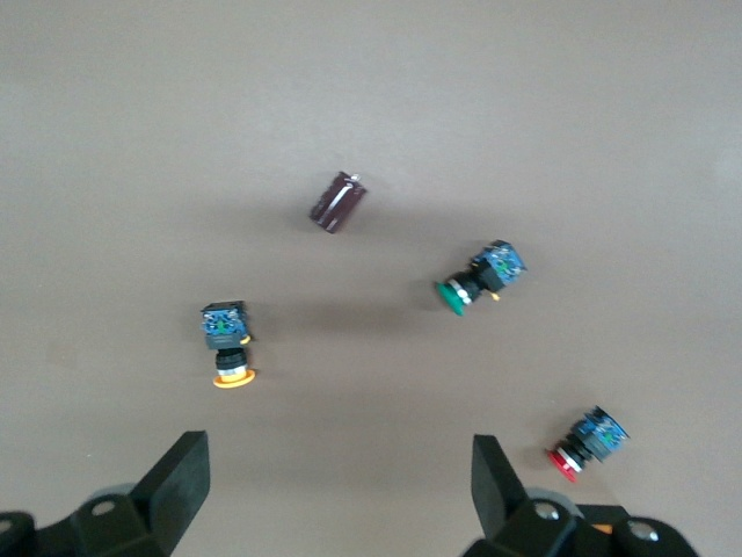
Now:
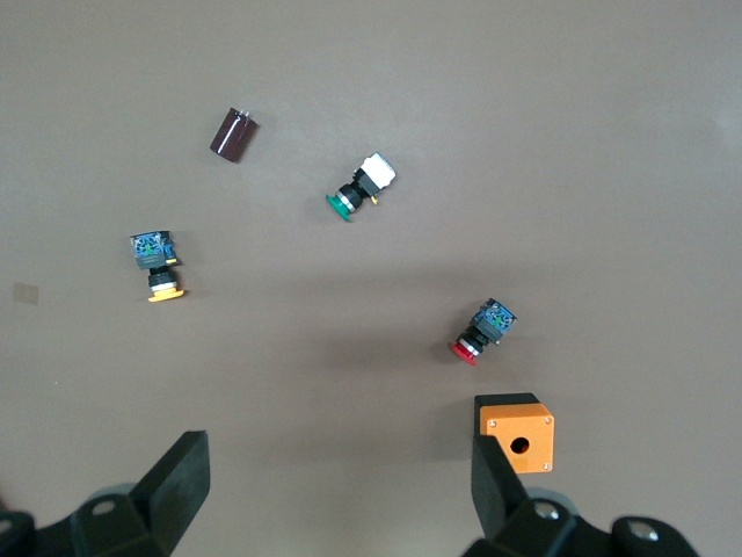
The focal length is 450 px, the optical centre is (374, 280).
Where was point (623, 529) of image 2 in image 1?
on the gripper
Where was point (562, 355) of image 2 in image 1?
[662, 470]
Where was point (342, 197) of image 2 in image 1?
[459, 290]
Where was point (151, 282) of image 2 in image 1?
[219, 364]
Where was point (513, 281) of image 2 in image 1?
[625, 390]
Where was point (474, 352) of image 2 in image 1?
[575, 467]
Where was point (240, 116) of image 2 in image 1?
[352, 183]
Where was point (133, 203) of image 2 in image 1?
[204, 266]
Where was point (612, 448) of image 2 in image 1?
out of view
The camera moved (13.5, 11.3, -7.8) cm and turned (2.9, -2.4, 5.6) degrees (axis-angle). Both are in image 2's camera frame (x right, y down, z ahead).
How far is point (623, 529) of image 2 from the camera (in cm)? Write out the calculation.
In image 1: it moves with the camera, so can't triangulate
Estimated depth ≈ 9.7 cm
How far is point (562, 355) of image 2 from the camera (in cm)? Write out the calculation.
In image 1: (662, 470)
Lens distortion: small
Without the rotation = (662, 470) rotated by (-2.9, 2.4, -5.6) degrees = (716, 472)
Parallax in x = 716 - 562 = 154 px
Pixels from centre = 716 - 374 = 342 px
Depth = (focal length × move right - pixels from centre × move ahead) / parallax = (450 × 13.5 - 342 × (-7.8)) / 154 = (6075 - (-2667.6)) / 154 = 8742.6 / 154 = 56.8 cm
